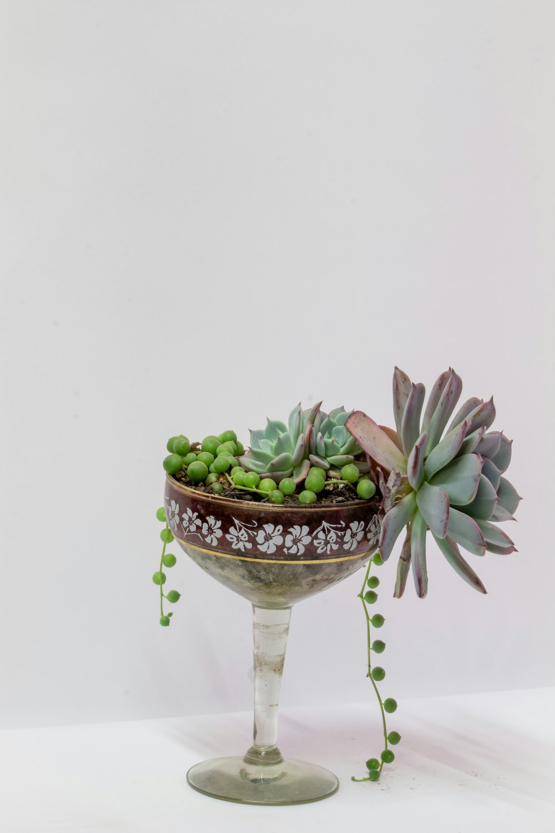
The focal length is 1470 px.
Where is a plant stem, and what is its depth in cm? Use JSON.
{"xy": [369, 668], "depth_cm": 74.9}
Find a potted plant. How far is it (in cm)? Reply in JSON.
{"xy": [329, 535], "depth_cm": 67.4}
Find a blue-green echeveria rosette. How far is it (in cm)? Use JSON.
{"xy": [440, 477], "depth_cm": 67.5}
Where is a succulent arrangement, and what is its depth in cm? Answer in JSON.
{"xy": [365, 467], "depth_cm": 70.1}
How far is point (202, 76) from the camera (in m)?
0.873
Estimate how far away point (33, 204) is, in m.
0.841
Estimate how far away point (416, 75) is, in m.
0.909
